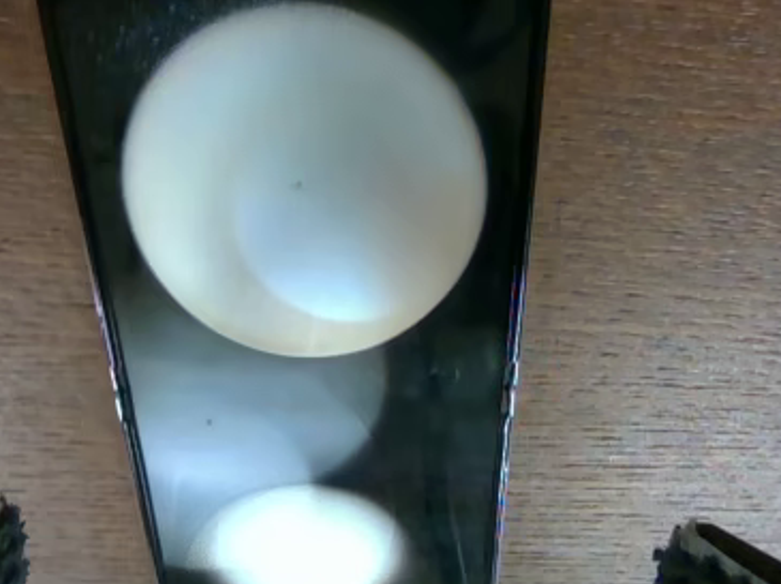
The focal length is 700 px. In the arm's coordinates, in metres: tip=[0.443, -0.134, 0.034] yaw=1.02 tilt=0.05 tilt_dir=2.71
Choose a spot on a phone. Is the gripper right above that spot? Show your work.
Phone: pixel (319, 458)
Spot straight below the gripper: (352, 418)
Error right in the image ≈ -0.006 m
Error up in the image ≈ -0.009 m
Image right, in the arm's axes = (cos(yaw), sin(yaw)) = (cos(1.02), sin(1.02)) = (0.523, 0.852)
Image up, in the arm's axes = (-sin(yaw), cos(yaw)) = (-0.852, 0.523)
Move = error right × image right + error up × image up = -0.006 × (0.523, 0.852) + (-0.009) × (-0.852, 0.523) = (0.005, -0.010) m
Goal = tip + move = (0.443, -0.134) + (0.005, -0.010) = (0.448, -0.144) m
Distance to move = √(0.005² + (-0.010)²) = 0.011 m
Lined up (within 0.02 m)? 0.011 < 0.02, so yes
